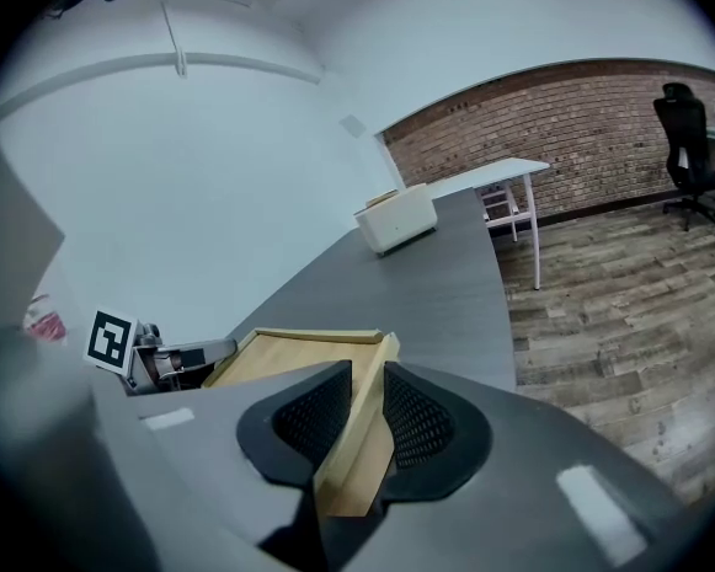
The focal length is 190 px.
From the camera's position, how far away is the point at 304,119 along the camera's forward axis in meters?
0.991

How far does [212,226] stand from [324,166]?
32.29 inches

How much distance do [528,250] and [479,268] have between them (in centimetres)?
149.4

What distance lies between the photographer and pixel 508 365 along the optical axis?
0.125 metres

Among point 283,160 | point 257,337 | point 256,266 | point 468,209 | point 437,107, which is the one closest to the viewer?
point 257,337

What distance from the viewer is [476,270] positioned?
252 mm

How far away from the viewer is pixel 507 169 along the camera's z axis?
0.723m

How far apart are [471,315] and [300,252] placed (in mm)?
832

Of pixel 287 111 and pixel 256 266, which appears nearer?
pixel 256 266

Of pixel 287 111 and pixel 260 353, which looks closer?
pixel 260 353

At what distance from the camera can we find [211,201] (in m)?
0.584

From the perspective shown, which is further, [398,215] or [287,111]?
[287,111]

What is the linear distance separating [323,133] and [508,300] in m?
1.715

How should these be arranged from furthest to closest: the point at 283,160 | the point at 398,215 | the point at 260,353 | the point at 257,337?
the point at 283,160, the point at 398,215, the point at 257,337, the point at 260,353

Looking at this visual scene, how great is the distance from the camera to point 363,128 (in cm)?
133.9

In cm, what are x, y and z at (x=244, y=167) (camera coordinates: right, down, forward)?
(-52.4, -52.6, 69.0)

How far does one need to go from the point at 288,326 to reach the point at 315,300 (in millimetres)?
94

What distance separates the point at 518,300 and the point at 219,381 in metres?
1.332

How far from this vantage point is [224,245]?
2.043 feet

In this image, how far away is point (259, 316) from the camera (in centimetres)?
59.0

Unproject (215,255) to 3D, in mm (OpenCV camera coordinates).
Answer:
(-522, -107, 596)

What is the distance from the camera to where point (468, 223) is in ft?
1.338

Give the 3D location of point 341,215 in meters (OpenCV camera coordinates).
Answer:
(-0.107, -0.451, 1.152)
